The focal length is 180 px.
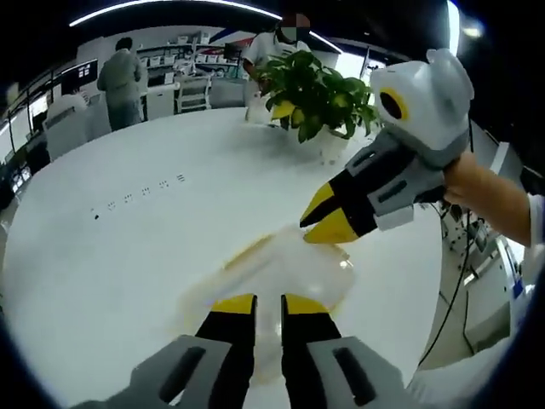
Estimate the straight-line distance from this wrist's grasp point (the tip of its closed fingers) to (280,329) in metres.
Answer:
0.115

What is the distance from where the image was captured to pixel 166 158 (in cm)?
41.4

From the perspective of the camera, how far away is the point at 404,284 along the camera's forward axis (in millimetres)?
257

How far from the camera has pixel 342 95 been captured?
351 millimetres

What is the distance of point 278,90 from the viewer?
1.321ft

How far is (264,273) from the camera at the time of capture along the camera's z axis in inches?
9.57

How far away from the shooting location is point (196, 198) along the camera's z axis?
324 mm

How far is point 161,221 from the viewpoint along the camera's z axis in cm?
26.9

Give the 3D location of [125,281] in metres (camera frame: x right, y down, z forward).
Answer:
(-0.201, 0.099, 0.177)

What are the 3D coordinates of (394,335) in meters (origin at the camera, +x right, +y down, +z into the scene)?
(0.199, 0.198, 0.181)

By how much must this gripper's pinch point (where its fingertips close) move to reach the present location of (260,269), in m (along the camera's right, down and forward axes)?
(-0.011, 0.033, 0.122)

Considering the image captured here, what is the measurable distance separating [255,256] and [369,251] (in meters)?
0.220

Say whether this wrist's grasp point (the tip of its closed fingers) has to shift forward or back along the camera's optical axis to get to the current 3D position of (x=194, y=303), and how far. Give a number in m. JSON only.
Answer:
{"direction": "forward", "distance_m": 0.065}

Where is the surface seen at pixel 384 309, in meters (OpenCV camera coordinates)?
(0.188, 0.162, 0.217)

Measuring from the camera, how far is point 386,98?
85mm

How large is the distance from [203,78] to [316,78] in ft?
8.758

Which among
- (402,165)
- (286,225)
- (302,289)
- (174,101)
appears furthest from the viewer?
(174,101)

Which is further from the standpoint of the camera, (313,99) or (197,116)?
(197,116)

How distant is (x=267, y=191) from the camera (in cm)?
38.1

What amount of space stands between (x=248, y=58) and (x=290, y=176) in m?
1.118

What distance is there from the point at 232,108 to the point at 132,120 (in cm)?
163.8

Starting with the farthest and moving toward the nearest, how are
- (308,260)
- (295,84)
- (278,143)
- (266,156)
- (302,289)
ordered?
(278,143), (266,156), (295,84), (308,260), (302,289)

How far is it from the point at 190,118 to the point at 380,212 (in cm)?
83.2

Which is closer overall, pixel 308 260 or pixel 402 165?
pixel 402 165

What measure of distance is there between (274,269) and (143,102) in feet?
9.090

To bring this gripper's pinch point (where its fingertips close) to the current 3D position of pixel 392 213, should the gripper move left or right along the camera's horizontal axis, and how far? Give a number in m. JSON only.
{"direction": "right", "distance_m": 0.088}

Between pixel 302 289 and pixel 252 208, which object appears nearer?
pixel 302 289
